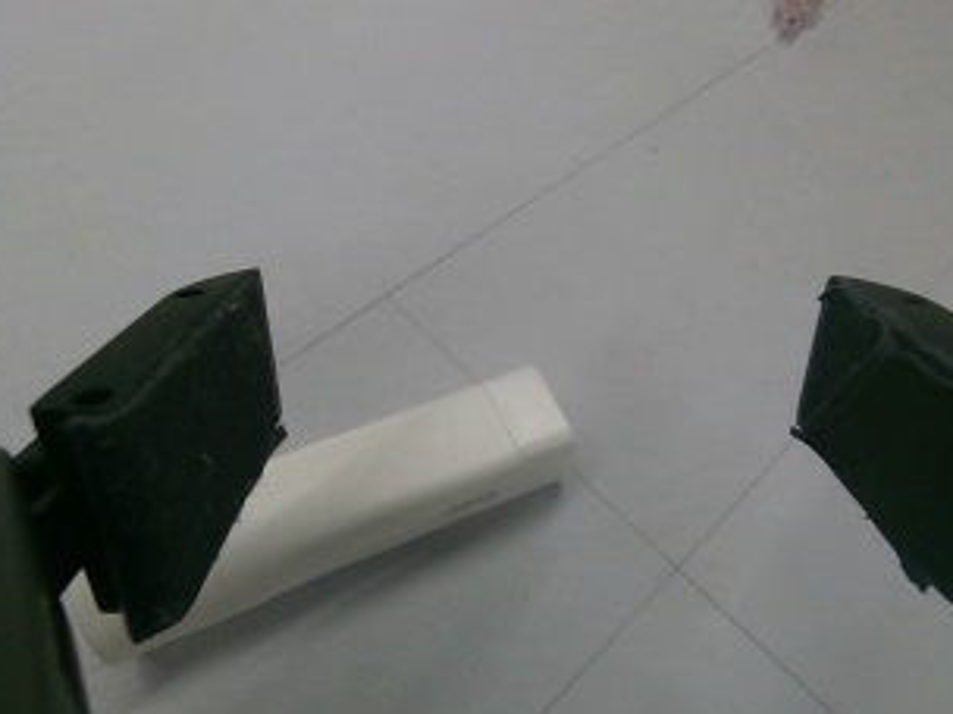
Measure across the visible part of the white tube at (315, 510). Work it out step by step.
Real span ≈ 2.1 cm
Edges: (292, 454), (338, 564)
Span in the image = √((338 - 292)² + (564 - 454)²) = 119 px
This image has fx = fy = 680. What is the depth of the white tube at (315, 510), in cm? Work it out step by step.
Distance from the camera = focal length × real span / span in the image = 680 × 2.1 / 119 = 12.0 cm
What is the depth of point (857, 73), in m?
0.228
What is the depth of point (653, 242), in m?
0.182
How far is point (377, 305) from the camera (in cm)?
16.6
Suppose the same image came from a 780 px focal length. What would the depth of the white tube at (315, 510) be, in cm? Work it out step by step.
Distance from the camera = focal length × real span / span in the image = 780 × 2.1 / 119 = 13.8 cm
